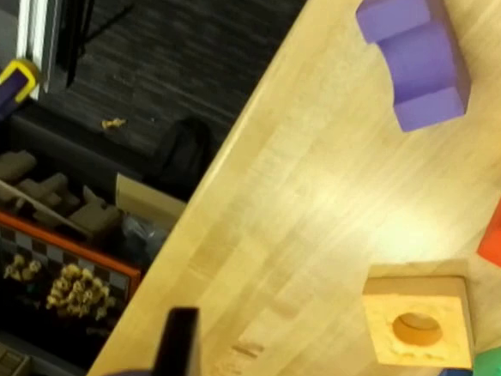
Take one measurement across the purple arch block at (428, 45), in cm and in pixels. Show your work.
Real size ≈ 3.9 cm
Edge pixels: (385, 61), (454, 37)
Size in the image = √((454 − 385)² + (61 − 37)²) = 73 px
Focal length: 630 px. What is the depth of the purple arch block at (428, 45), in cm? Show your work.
Depth = focal length × real size / size in the image = 630 × 3.9 / 73 = 33.7 cm
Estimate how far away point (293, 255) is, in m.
0.519
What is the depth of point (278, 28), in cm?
142.0
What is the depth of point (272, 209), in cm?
49.5
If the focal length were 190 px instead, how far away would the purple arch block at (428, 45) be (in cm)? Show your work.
Depth = focal length × real size / size in the image = 190 × 3.9 / 73 = 10.2 cm
